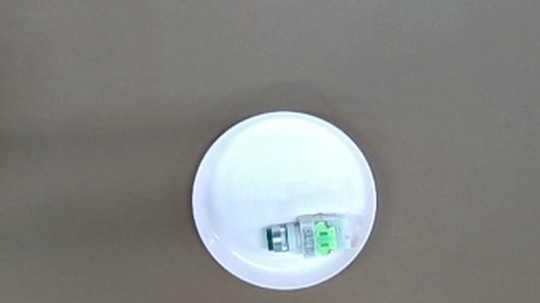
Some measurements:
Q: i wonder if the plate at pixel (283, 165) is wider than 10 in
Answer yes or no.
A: No.
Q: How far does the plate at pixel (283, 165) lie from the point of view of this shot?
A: Roughly 62.2 cm.
